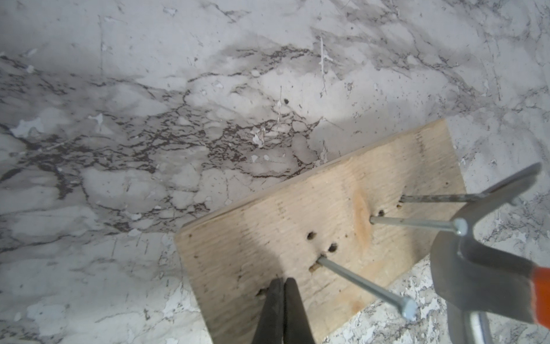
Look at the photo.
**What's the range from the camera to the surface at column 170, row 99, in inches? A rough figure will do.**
5 inches

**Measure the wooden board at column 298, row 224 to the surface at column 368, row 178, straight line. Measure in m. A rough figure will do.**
0.05 metres

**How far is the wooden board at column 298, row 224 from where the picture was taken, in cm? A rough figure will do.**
9 centimetres

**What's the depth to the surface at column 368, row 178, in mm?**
111 millimetres

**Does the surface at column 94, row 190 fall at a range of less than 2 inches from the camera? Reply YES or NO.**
NO

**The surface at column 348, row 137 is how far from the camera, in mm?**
165 millimetres

